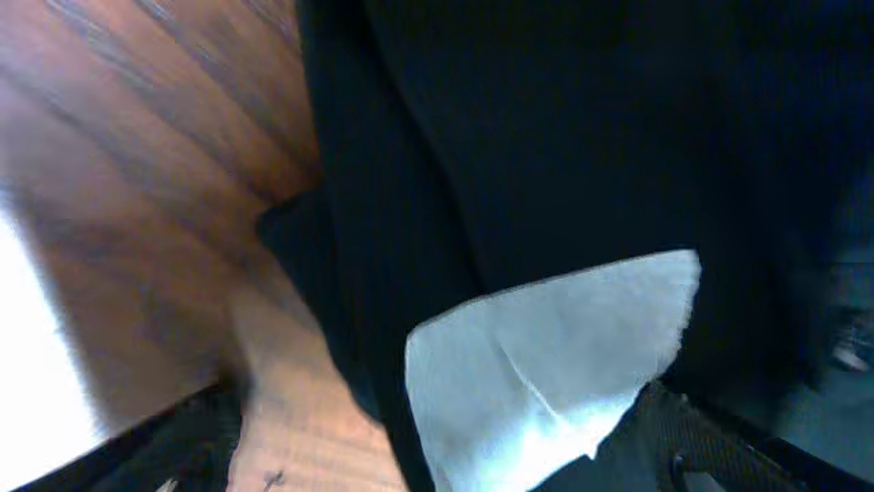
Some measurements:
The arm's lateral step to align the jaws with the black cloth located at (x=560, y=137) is 25 millimetres to the right.
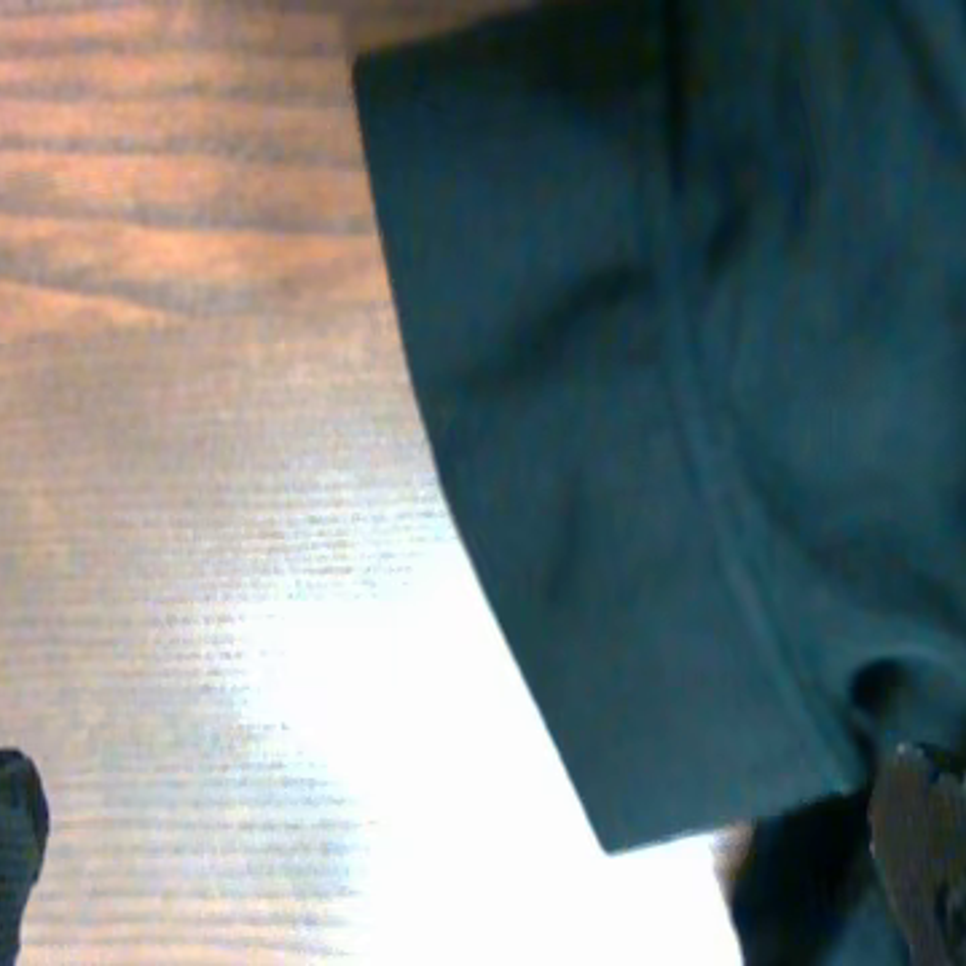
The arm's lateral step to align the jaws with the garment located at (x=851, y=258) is 91 millimetres to the right.
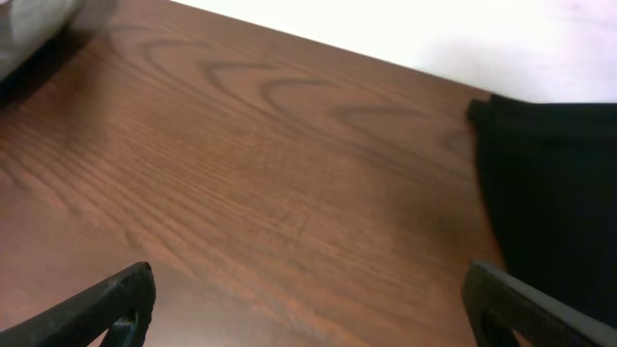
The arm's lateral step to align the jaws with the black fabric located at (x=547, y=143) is 275 millimetres to the right.
